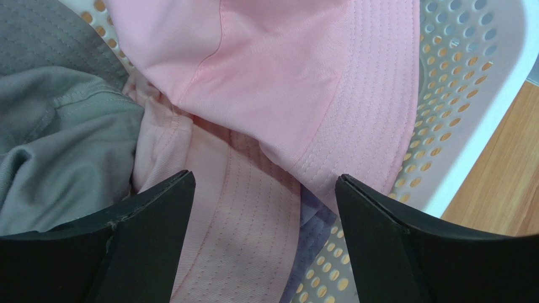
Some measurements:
(1) How far does the hand have to reach forward to get level with the pink hat at <291, 72>? In centimeters, please. Leave out the unit.
Solution: 6.5
(2) How far must the end effector move forward until its tips are level with the white basket at <480, 41>? In centimeters, please. Leave out the unit.
Solution: 9.2
(3) Is the pink hat at <291, 72> found on the right side of the jaws from the camera's view? (Y/N)
Solution: Y
(4) How much do the fingers need to go left or right to get in line with the white basket at <480, 41>? In centimeters, please. Leave out the unit. Count right as positive.
Solution: 14.6
